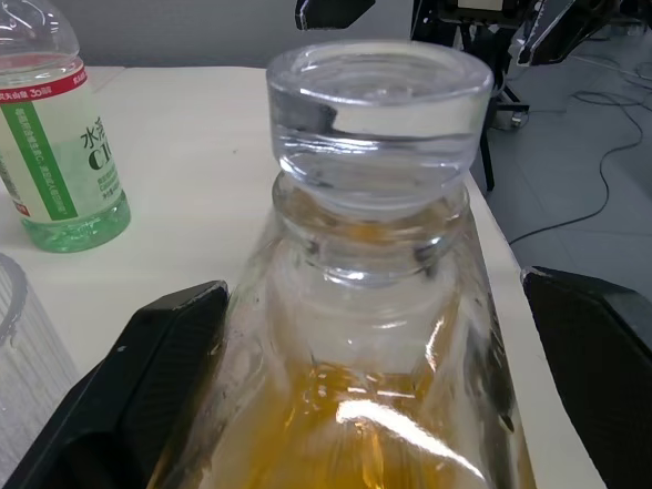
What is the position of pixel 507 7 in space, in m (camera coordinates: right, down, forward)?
(0.069, -0.090, 0.162)

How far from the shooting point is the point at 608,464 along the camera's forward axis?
0.215 ft

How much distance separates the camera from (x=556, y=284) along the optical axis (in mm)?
86

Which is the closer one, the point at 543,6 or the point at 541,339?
the point at 541,339

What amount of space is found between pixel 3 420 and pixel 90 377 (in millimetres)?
61

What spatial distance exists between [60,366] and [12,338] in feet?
0.081

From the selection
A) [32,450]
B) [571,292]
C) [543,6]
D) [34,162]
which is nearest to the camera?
[32,450]

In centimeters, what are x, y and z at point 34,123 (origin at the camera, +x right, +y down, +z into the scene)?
(-15.1, -6.3, 22.9)

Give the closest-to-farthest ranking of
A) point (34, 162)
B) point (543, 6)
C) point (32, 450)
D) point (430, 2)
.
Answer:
point (32, 450)
point (543, 6)
point (430, 2)
point (34, 162)

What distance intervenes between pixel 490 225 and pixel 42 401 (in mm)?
169

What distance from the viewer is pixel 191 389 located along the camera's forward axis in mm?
77

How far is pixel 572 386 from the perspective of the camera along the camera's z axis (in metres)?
0.076

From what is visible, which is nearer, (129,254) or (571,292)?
(571,292)

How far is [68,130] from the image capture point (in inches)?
9.41

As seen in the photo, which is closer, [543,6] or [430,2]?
[543,6]

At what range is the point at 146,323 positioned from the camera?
0.241ft

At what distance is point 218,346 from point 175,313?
0.020 metres

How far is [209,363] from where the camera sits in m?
0.085

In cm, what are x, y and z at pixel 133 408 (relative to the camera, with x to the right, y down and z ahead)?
(-2.7, 2.3, 6.1)

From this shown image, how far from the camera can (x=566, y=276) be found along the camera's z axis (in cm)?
8.7

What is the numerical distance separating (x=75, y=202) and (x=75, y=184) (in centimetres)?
1.1

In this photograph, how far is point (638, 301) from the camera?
7.0cm

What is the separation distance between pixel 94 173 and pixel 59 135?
0.097 feet
